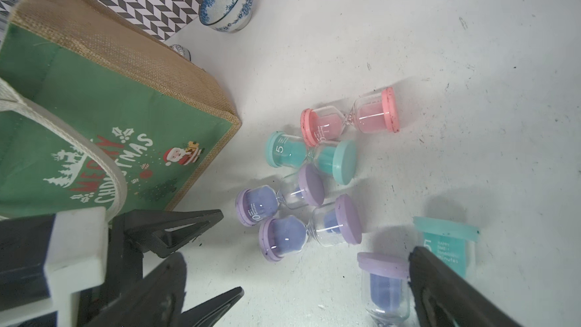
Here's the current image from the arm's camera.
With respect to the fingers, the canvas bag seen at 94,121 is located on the left.
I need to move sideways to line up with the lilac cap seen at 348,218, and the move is 2 inches to the right.
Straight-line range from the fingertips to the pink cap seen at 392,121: 7 inches.
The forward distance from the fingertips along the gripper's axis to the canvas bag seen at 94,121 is 6 inches.
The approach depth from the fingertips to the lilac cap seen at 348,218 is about 3 inches.
